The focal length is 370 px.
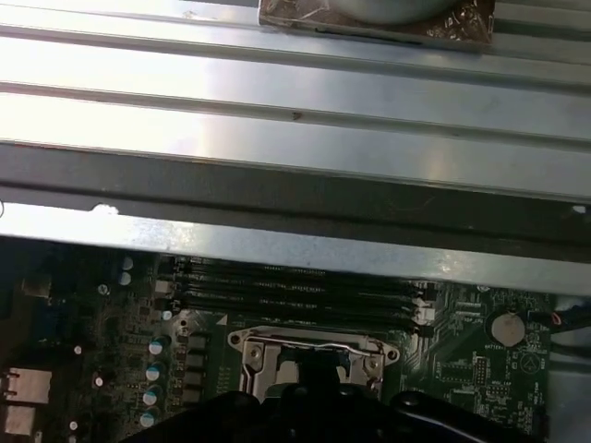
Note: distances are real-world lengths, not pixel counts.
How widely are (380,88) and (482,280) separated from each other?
0.211 metres

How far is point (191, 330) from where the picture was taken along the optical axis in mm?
221

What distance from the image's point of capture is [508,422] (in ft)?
0.721

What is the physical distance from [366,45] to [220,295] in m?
0.197

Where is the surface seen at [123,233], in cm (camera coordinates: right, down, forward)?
(-3.5, 0.1, 7.3)

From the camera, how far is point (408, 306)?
21.9 centimetres

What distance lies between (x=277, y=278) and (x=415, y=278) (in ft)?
0.500

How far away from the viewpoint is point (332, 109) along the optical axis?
253 millimetres

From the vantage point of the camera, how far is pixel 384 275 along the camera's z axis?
73mm

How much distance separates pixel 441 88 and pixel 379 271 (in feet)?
0.743

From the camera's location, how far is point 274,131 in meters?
0.253

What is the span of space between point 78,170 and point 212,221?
29mm

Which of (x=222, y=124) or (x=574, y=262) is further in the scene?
(x=222, y=124)

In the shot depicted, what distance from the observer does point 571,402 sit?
0.234 metres

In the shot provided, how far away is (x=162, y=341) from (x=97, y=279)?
56mm

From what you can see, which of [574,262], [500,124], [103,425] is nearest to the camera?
[574,262]

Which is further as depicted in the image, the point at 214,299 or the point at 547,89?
the point at 547,89

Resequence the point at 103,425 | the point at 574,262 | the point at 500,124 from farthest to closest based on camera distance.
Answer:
the point at 500,124
the point at 103,425
the point at 574,262

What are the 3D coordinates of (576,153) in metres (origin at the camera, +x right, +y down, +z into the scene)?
(0.196, -0.050, 0.251)

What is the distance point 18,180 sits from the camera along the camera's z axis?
0.072 metres

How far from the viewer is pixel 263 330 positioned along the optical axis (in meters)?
0.219

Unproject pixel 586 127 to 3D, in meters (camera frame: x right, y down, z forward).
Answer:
(0.203, -0.069, 0.252)

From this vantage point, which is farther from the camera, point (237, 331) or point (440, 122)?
point (440, 122)
